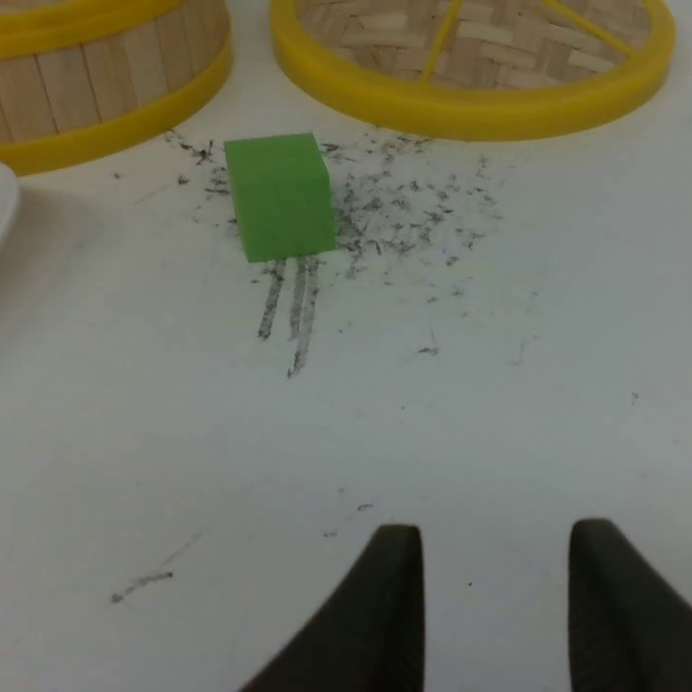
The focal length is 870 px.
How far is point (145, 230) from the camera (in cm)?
35.3
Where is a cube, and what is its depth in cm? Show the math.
Location: (277, 169)
Edges: (272, 137), (290, 256)
Size in the image = √((290 − 272)² + (256 − 137)²) = 120 px
True size ≈ 4.6 cm
Distance = focal length × true size ÷ size in the image = 870 × 4.6 ÷ 120 = 33.3 cm
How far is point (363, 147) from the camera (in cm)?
40.8
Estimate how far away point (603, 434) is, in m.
0.284
